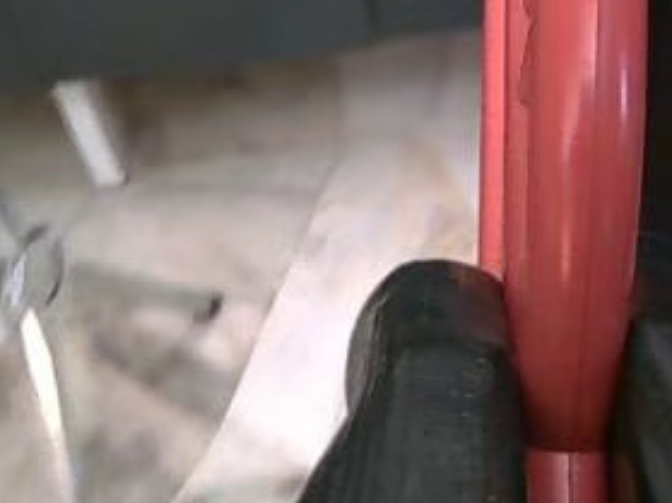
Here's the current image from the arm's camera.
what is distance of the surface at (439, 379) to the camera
That's 71 mm.
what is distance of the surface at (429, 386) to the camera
That's 70 mm.
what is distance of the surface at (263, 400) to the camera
That's 1036 mm.
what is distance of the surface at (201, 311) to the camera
That's 1142 mm.
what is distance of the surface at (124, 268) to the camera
That's 1217 mm.
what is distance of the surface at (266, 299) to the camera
That's 1134 mm.
